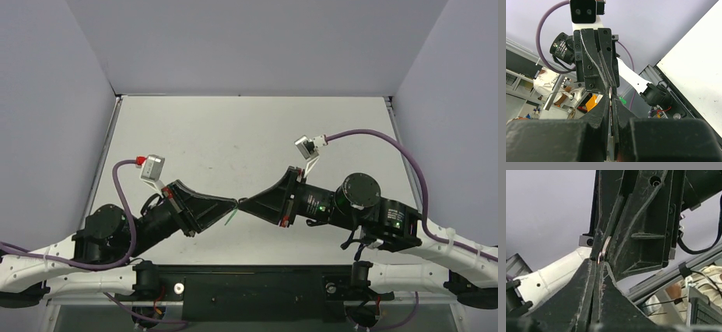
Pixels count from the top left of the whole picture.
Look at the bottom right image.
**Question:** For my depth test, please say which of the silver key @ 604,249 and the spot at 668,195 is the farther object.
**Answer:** spot at 668,195

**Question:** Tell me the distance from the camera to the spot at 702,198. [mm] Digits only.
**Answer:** 290

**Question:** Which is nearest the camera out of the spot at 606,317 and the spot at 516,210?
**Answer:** spot at 606,317

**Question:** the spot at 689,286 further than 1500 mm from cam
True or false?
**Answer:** False

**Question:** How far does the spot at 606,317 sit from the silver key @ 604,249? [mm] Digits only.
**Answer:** 86

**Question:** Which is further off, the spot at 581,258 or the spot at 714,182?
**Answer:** spot at 581,258

